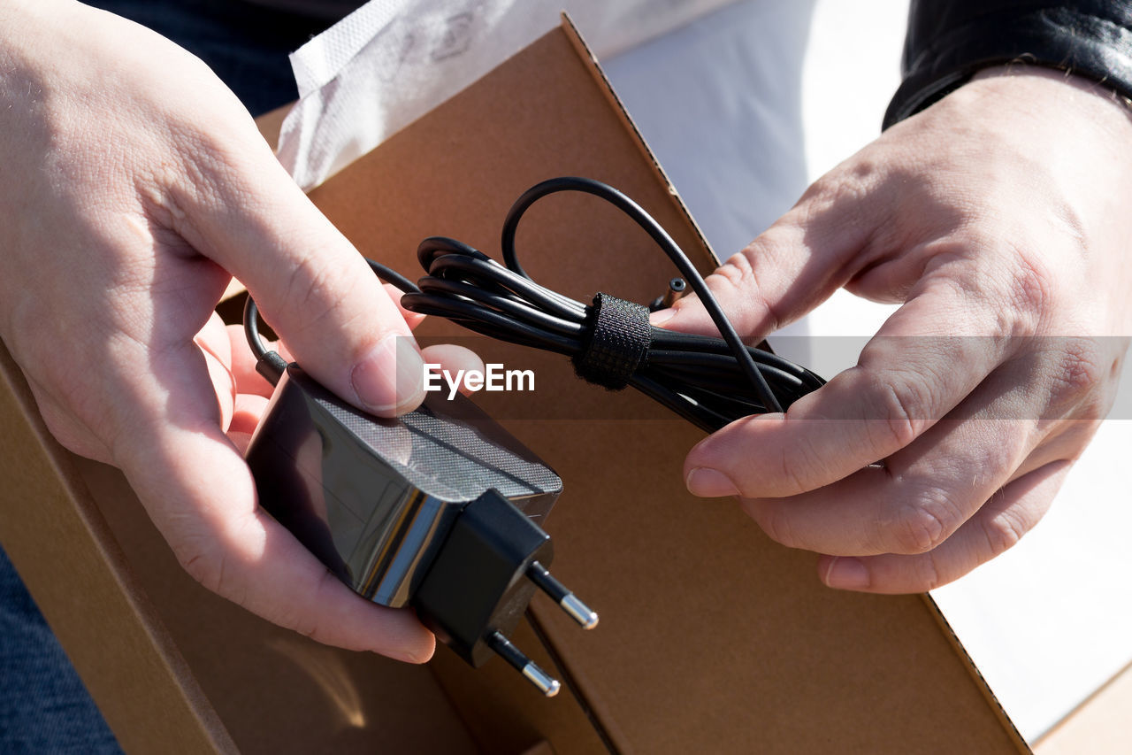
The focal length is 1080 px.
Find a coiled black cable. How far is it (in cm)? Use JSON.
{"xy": [570, 322], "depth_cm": 23.9}
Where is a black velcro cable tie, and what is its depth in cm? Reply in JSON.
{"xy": [614, 342], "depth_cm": 23.3}
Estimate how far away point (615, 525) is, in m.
0.256
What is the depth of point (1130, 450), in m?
0.349
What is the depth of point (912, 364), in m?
0.231
